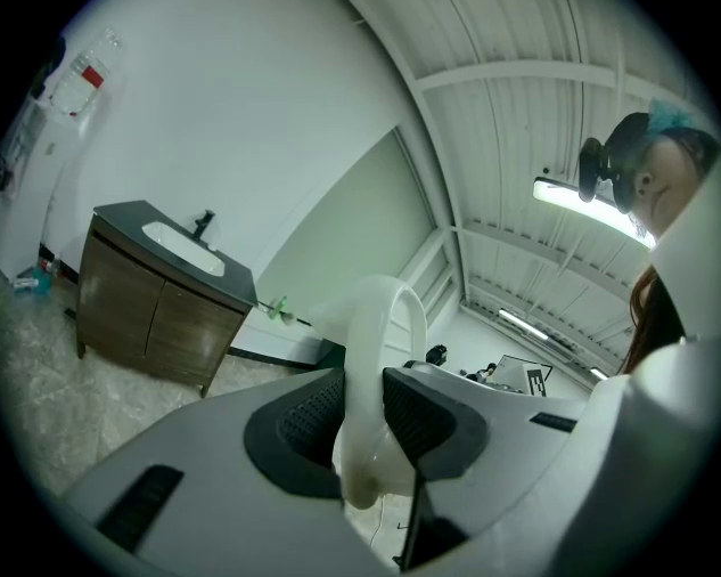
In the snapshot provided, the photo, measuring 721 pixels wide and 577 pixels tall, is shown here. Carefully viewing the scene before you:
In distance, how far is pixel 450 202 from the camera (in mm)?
2053

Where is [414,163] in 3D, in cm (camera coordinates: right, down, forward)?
(58.8, -137.4, 159.4)

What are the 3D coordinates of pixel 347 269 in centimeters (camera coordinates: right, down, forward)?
(-13.1, -19.7, 178.0)

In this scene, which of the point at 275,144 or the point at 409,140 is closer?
the point at 275,144

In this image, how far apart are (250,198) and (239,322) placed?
708mm

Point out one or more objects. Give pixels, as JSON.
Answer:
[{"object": "sink", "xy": [183, 246]}]

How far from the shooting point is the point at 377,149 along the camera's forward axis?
132.3cm

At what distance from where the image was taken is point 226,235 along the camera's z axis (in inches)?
33.41

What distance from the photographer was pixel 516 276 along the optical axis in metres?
2.369

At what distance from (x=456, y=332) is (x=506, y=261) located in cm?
277.9

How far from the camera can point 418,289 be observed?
2874mm

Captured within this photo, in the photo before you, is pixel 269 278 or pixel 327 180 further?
pixel 269 278

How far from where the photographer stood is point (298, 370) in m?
1.667

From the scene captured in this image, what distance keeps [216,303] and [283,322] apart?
34.31 inches

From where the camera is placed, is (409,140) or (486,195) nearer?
(409,140)

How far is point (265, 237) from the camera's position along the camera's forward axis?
1010 mm

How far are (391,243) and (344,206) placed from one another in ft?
2.603

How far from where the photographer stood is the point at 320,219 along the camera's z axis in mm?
1346
